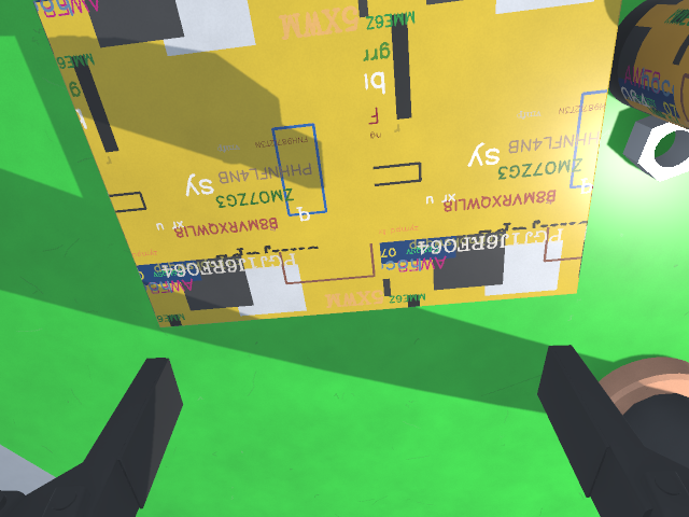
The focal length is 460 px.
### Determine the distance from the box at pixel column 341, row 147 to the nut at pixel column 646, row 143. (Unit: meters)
Around 0.170 meters, point to point.

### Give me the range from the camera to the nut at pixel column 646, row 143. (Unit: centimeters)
24.7 centimeters or so.

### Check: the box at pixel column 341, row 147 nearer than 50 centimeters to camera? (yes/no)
yes

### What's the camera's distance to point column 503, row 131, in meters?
About 0.196 meters.

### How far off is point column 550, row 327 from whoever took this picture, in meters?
Close to 0.329 meters.

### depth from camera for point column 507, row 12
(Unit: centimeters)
Roughly 17.4 centimeters from the viewpoint.

